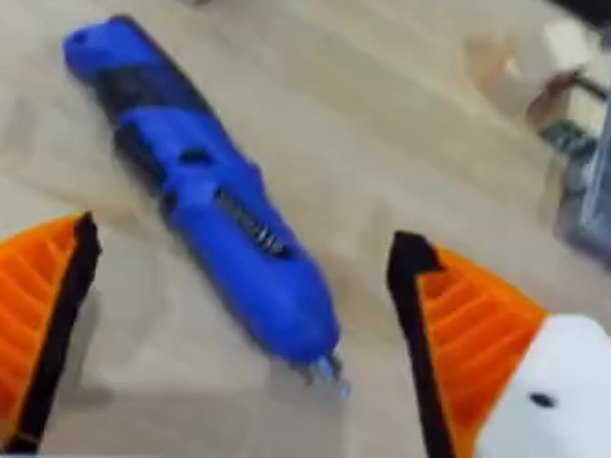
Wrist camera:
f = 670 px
Q1. How far into the scene is the blue screwdriver at <205, 199>, counting from the camera? A rough figure will do.
A1. About 0.32m

Q2. Depth-wise, which is further back, the spot at <227, 149> or the spot at <571, 363>?
A2. The spot at <227, 149>

Q3. i need the depth for the spot at <256, 311>
A rough figure will do.
A3. About 0.32m

Q4. Find the real distance, not the image one, between the spot at <227, 149> and the blue screwdriver at <205, 199>. A rough figure will do.
A4. About 0.03m

Q5. Depth estimate for the spot at <41, 337>, please. A rough figure will do.
A5. About 0.17m

Q6. What's the distance from my viewpoint to the spot at <216, 422>? A rough figure will do.
A6. About 0.33m

Q7. Distance between the spot at <571, 363> and the spot at <256, 311> please
A rough figure will do.
A7. About 0.18m

Q8. dist the spot at <122, 37> to the spot at <149, 135>? A rough figure will do.
A8. About 0.05m

